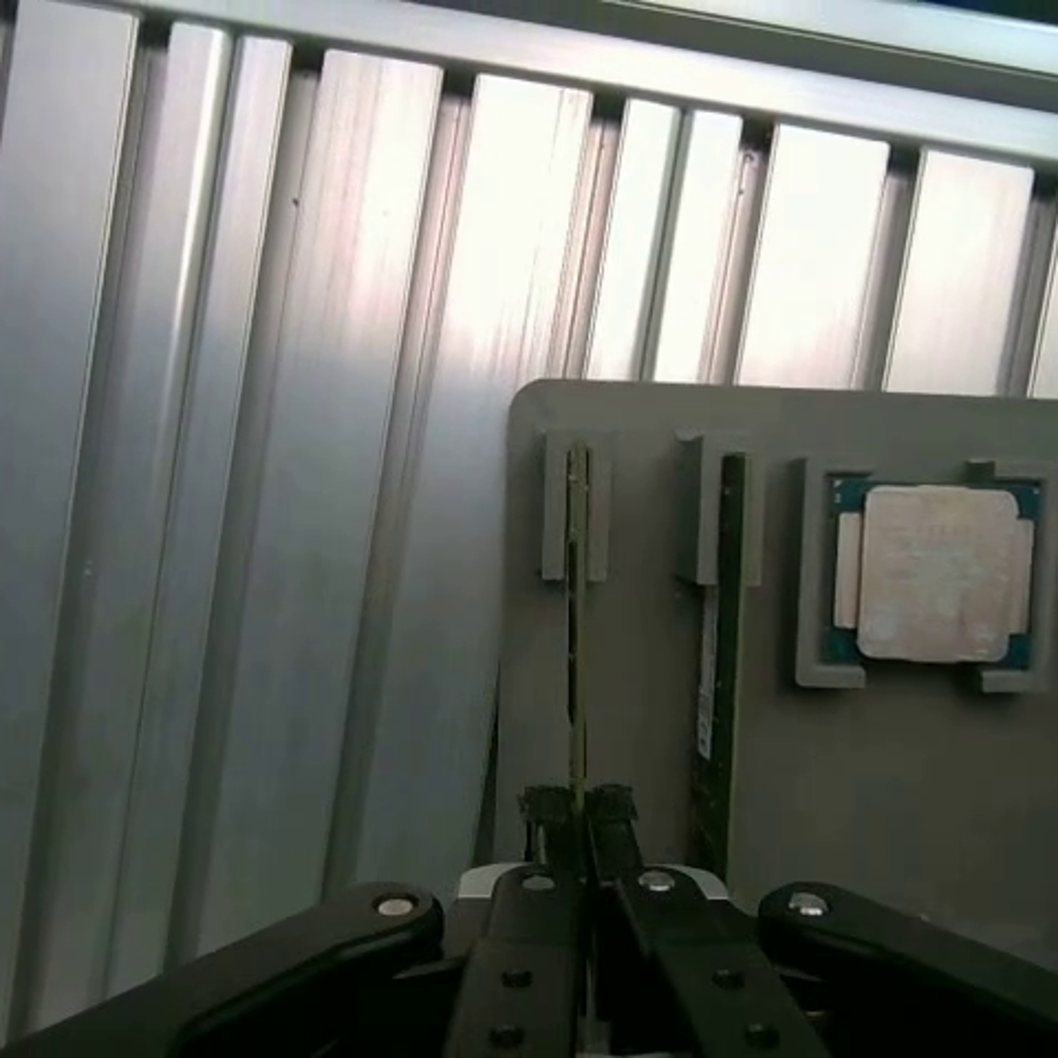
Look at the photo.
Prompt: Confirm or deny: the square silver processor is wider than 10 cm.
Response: Nope

